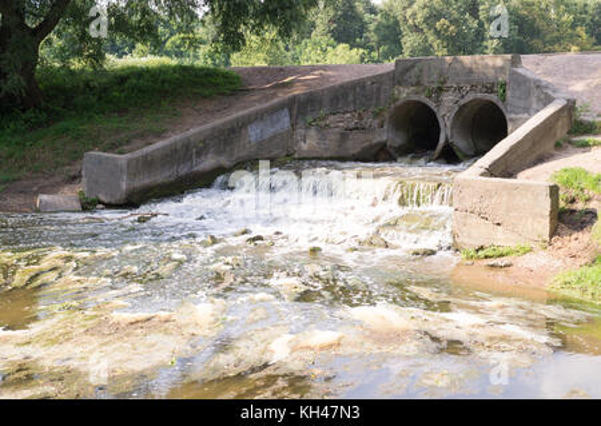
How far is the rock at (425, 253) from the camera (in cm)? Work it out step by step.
Edges: (411, 253), (437, 252)
Physical span ≈ 38.8 cm
Span in the image = √((437 - 411)² + (253 - 252)²) = 26 px
Focal length ≈ 640 px
Depth = focal length × physical span / span in the image = 640 × 38.8 / 26 = 955.1 cm
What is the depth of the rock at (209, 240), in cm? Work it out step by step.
Edges: (201, 243), (217, 237)
Physical span ≈ 28.6 cm
Span in the image = √((217 - 201)² + (243 - 237)²) = 17 px
Depth = focal length × physical span / span in the image = 640 × 28.6 / 17 = 1076.7 cm
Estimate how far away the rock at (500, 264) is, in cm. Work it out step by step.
Edges: (485, 263), (512, 264)
Physical span ≈ 37.4 cm
Span in the image = √((512 - 485)² + (264 - 263)²) = 27 px
Depth = focal length × physical span / span in the image = 640 × 37.4 / 27 = 886.5 cm
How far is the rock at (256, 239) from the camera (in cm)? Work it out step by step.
Edges: (246, 242), (263, 236)
Physical span ≈ 30.3 cm
Span in the image = √((263 - 246)² + (242 - 236)²) = 18 px
Depth = focal length × physical span / span in the image = 640 × 30.3 / 18 = 1077.3 cm
